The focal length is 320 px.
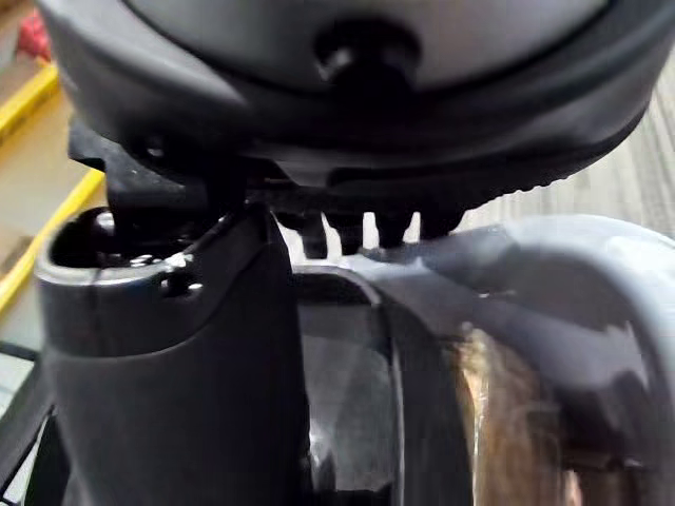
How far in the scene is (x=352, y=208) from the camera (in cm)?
7.4

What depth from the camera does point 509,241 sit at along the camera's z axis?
0.350 ft

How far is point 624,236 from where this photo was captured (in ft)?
0.310

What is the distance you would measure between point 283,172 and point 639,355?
11.4cm

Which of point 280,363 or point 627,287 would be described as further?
point 627,287

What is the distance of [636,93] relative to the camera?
0.185ft

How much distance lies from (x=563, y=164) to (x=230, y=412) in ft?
0.276

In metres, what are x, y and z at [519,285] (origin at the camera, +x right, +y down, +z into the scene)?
(0.062, 0.009, 0.112)

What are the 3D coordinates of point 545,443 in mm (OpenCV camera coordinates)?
(74, 67, 116)

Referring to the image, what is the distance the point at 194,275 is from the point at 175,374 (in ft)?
0.053

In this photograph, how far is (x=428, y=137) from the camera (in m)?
0.054

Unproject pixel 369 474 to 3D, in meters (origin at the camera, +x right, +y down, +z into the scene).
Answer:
(0.006, 0.048, 0.071)

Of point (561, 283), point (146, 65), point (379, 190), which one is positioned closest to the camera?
point (146, 65)

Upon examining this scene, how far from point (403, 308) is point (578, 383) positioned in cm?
7.7

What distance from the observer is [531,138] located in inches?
2.30

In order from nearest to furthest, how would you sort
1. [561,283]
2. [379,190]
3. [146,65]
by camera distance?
[146,65] → [379,190] → [561,283]

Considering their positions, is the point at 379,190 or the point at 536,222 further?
the point at 536,222

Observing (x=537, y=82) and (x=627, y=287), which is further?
(x=627, y=287)

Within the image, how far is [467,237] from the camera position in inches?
4.36

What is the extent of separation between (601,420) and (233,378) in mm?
138

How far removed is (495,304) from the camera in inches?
4.65

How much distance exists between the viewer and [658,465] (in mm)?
102

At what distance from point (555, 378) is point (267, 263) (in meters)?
0.117
